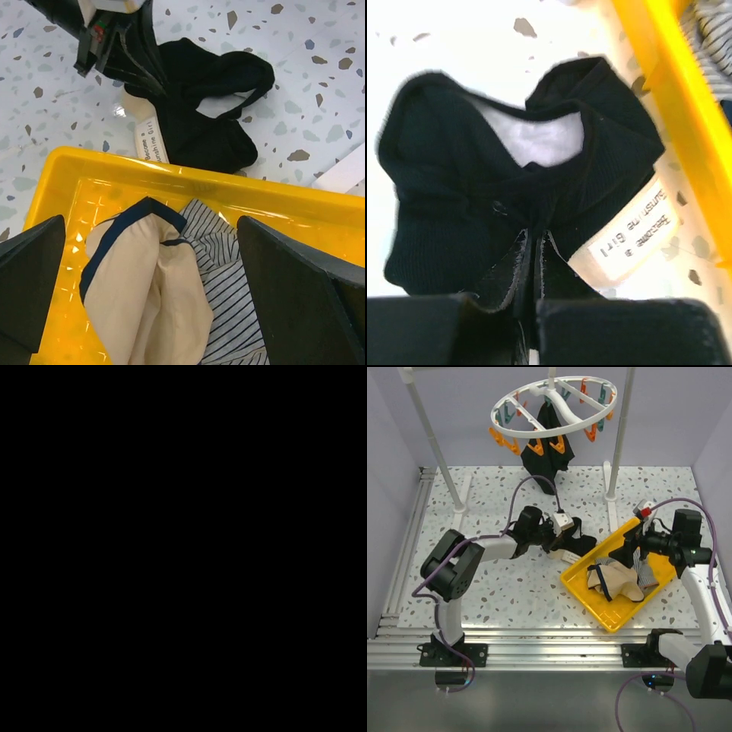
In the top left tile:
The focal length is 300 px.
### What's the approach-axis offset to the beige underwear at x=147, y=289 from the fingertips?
0.7 centimeters

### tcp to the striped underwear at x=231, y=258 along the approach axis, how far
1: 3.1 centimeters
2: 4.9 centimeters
2

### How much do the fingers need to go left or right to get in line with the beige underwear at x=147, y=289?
0.3 centimeters to the left

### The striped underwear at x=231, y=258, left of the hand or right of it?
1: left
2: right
2

